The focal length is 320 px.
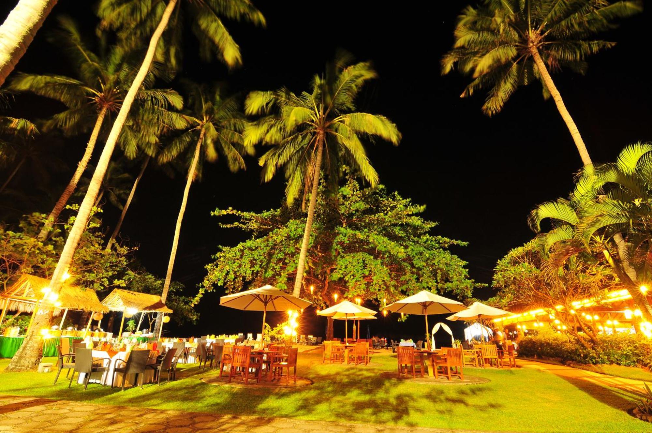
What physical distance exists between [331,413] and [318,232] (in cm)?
1239

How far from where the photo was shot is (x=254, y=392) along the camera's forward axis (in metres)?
6.73

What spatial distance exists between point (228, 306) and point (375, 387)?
4.91 metres

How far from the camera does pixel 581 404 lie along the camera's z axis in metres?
6.26

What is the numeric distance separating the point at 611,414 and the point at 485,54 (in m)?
11.7

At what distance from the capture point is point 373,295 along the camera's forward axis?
17562 millimetres

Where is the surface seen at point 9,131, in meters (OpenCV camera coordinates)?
(-16.34, -4.37, 16.69)

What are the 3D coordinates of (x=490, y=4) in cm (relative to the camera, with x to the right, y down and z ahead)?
(614, -792, 1203)

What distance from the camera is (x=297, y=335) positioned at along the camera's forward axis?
69.2 ft

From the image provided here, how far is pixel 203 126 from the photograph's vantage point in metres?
19.6

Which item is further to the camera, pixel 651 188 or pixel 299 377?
pixel 299 377

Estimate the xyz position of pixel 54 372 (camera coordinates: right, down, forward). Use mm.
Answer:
(-7137, 4107, 8500)

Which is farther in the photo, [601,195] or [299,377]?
[299,377]

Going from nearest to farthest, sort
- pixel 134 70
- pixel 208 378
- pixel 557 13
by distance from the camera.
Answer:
pixel 208 378, pixel 557 13, pixel 134 70

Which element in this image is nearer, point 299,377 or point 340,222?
point 299,377

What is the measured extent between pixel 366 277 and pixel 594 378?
33.2ft

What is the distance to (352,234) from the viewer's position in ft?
52.6

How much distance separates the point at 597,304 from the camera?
14.2 meters

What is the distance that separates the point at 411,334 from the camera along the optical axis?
140 feet

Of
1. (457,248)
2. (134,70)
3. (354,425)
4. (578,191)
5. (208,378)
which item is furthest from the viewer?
(457,248)

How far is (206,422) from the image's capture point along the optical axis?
4570 mm

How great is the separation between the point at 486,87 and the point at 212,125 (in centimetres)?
1504

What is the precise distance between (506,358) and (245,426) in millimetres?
11195
